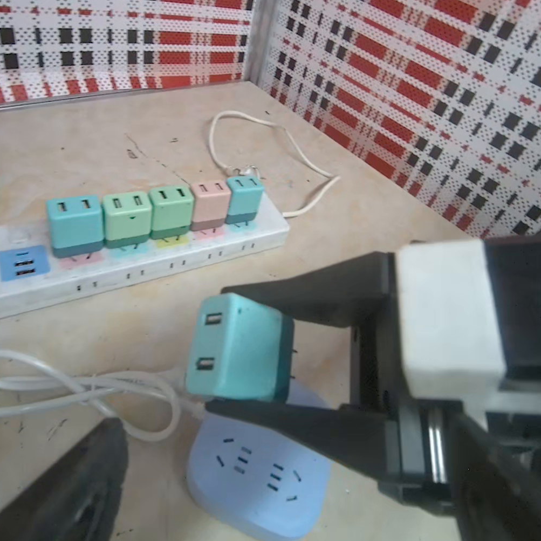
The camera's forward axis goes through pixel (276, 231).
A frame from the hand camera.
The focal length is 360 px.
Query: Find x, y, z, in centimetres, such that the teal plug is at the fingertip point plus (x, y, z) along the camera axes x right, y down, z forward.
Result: (-2.0, -0.2, 5.9)
